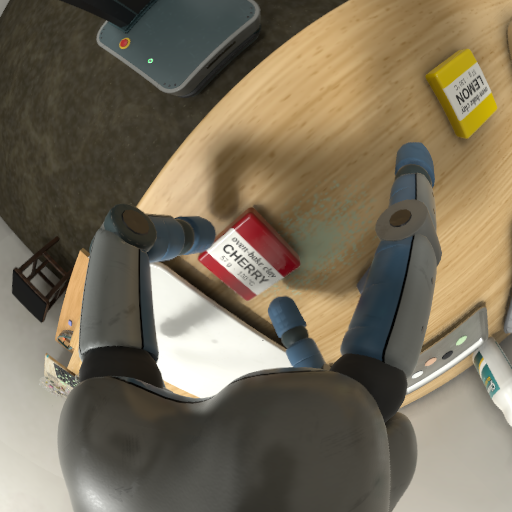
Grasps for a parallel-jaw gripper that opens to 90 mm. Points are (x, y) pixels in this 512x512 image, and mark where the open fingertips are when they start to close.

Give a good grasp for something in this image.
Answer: [[435, 47], [479, 133]]

